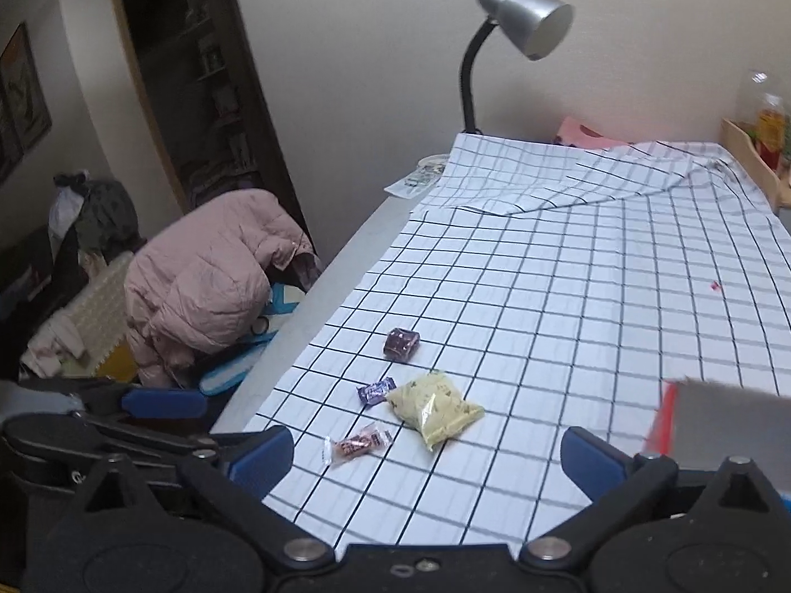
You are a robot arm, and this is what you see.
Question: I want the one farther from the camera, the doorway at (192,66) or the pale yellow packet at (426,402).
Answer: The doorway

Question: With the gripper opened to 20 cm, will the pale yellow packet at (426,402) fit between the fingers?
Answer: Yes

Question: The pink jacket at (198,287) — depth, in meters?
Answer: Roughly 0.892 m

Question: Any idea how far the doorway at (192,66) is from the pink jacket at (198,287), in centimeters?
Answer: Roughly 282.5 cm

